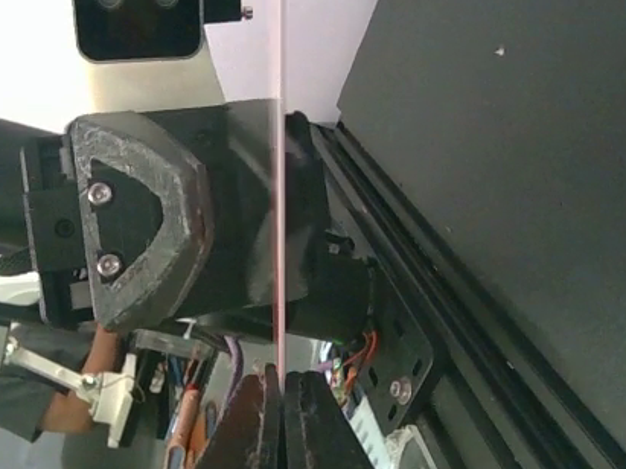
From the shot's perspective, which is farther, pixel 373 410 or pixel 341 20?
pixel 341 20

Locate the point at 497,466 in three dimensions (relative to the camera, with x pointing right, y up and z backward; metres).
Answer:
(0.087, -0.110, -0.296)

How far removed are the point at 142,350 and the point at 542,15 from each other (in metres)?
1.253

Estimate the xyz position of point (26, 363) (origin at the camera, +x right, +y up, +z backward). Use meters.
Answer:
(-0.695, -0.313, -1.412)

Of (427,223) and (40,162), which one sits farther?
(427,223)

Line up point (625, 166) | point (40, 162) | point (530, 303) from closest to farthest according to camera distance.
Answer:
point (40, 162)
point (625, 166)
point (530, 303)

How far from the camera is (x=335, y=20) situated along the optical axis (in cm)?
65.3

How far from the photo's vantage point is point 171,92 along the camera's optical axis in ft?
0.647

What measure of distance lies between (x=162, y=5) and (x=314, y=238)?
3.67 inches

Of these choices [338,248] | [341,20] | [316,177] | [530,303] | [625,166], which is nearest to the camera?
[316,177]

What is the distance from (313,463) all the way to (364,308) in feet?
1.144

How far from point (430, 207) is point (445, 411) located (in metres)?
0.135

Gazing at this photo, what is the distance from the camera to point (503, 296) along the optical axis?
323mm

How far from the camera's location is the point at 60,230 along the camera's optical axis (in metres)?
0.188

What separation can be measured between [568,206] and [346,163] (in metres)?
0.298

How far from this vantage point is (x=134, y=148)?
0.477ft

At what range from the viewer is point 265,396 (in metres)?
0.084

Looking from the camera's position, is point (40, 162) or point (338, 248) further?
point (338, 248)

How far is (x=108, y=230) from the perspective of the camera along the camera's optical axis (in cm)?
17.1

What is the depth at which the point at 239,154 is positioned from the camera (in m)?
0.183

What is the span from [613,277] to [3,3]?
0.577 metres

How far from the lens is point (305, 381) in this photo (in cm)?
8.8

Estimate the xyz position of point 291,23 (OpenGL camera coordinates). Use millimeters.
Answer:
(-24, 233, -646)
